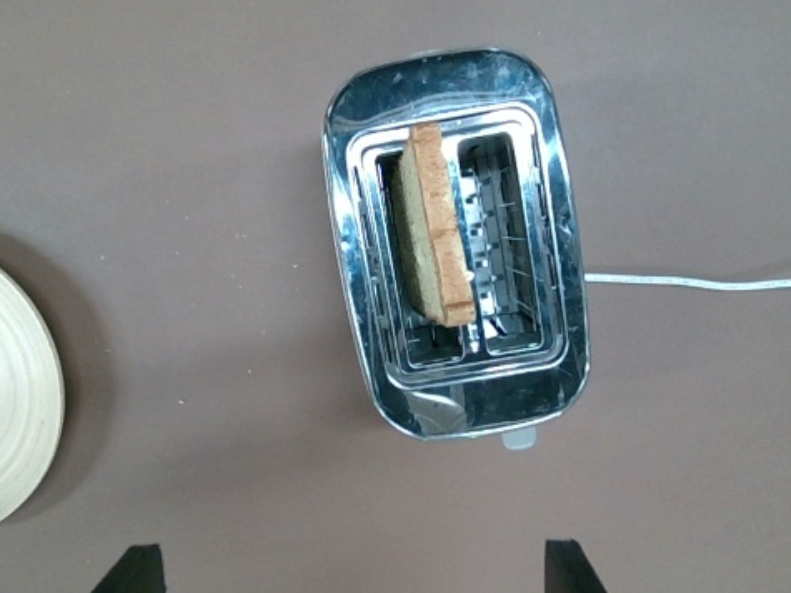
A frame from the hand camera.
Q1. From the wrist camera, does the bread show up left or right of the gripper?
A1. right

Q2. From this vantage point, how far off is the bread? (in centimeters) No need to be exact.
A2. 33 cm

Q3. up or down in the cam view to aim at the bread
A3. up

